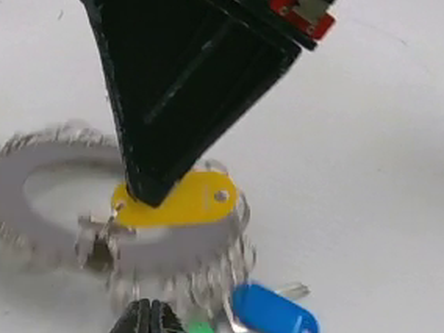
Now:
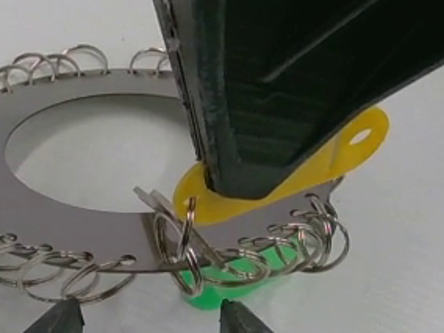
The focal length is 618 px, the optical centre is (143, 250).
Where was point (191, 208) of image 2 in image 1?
moved
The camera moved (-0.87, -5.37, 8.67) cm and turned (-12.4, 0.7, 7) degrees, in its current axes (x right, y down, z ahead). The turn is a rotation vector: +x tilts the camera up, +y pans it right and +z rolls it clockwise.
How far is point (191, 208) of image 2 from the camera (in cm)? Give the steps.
In image 1: it moved, so can't triangulate
Estimated depth ≈ 13.0 cm
